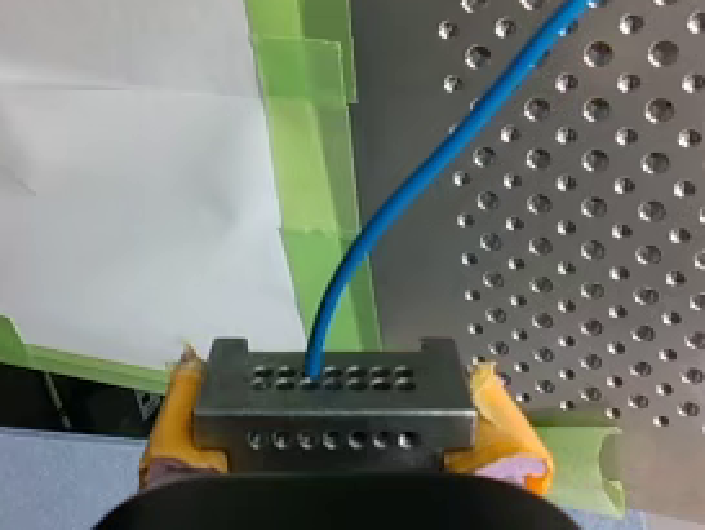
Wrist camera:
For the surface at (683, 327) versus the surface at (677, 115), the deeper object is the surface at (683, 327).
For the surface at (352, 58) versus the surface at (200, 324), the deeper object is the surface at (200, 324).
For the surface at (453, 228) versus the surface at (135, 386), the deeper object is the surface at (135, 386).
